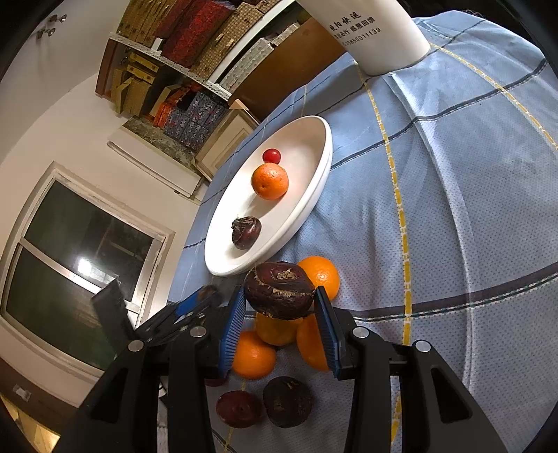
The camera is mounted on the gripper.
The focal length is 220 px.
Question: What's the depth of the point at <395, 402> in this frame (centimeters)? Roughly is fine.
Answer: approx. 8 centimeters

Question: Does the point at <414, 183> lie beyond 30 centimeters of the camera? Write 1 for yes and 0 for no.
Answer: 0

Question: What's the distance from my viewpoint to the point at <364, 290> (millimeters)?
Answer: approx. 140 millimeters

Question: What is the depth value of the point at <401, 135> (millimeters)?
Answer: approx. 168 millimeters

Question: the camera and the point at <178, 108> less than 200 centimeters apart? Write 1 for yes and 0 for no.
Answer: 1

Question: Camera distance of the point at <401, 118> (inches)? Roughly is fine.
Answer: approx. 7 inches

